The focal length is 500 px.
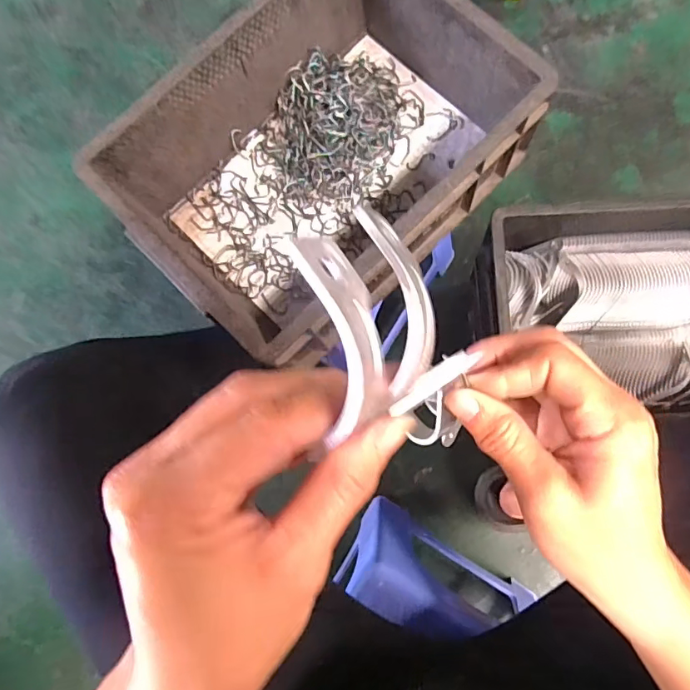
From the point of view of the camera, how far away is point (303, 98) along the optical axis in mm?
516

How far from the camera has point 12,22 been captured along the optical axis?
945 mm

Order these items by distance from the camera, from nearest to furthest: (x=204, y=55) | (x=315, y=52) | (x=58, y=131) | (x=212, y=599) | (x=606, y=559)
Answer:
(x=212, y=599), (x=606, y=559), (x=204, y=55), (x=315, y=52), (x=58, y=131)

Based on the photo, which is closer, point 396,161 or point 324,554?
point 324,554

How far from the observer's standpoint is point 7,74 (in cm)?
91.9

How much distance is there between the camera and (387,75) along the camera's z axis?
0.54 m

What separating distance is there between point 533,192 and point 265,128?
440mm

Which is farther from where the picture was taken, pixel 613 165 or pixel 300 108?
pixel 613 165

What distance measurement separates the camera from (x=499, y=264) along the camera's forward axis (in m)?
0.53

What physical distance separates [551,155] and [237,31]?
0.53 m

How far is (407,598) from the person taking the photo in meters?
0.45

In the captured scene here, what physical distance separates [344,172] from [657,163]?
1.846 ft

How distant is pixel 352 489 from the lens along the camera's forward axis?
153 millimetres

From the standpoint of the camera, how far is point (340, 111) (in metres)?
0.51

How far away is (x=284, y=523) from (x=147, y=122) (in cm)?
42.0

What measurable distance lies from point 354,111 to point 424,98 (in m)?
0.08

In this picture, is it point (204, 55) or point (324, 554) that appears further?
point (204, 55)

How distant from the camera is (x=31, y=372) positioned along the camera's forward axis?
325 millimetres

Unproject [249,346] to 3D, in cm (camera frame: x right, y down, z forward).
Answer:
(-7.1, 0.2, 38.6)

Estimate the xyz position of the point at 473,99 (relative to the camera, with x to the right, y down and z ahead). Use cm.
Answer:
(13.0, -24.5, 49.8)

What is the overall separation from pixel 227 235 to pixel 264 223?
4.0 centimetres

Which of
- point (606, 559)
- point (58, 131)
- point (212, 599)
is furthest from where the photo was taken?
point (58, 131)

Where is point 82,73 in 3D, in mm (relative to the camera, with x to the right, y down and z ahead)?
(-438, -457, 902)
